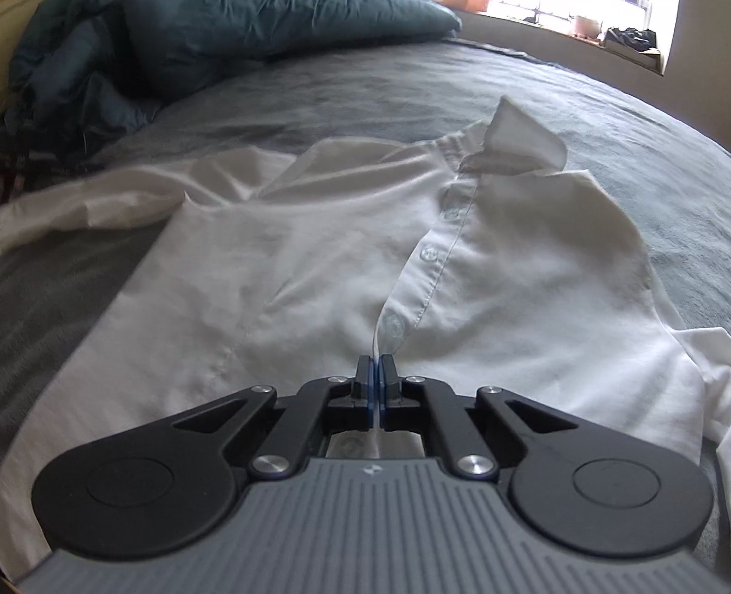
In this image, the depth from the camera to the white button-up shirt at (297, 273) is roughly 23.4 cm.
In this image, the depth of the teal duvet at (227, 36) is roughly 54.9 cm.
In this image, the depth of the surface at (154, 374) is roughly 18.0 cm.
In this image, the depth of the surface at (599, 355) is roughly 18.1 cm.
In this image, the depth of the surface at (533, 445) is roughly 5.9 cm.
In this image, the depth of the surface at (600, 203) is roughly 24.2 cm.
